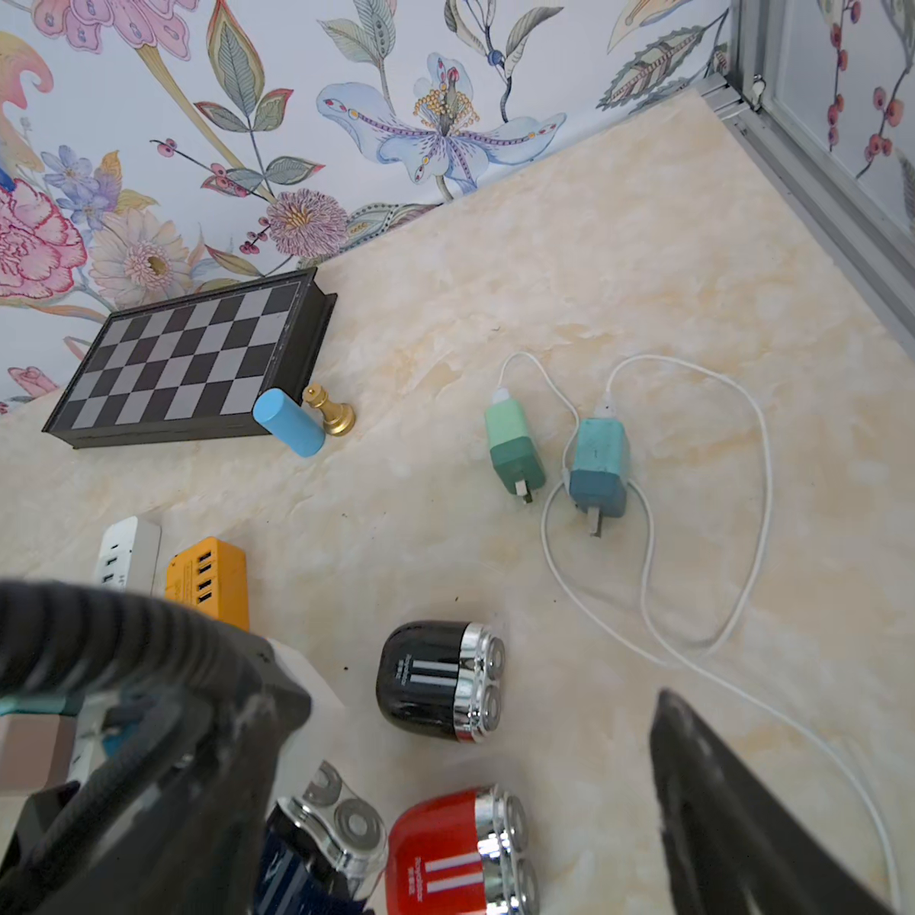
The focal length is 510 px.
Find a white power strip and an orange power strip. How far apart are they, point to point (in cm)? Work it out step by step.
White power strip: pixel (131, 538), depth: about 44.3 cm
Orange power strip: pixel (202, 579), depth: about 38.2 cm
Gap in the image plane: about 9.4 cm
Depth gap = 44.3 - 38.2 = 6.1 cm
Total distance = sqrt(gap in the image plane^2 + depth gap^2) = sqrt(9.4^2 + 6.1^2) = 11.2 cm
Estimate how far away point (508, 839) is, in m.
0.233
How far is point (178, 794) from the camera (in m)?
0.072
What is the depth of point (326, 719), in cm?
14.3
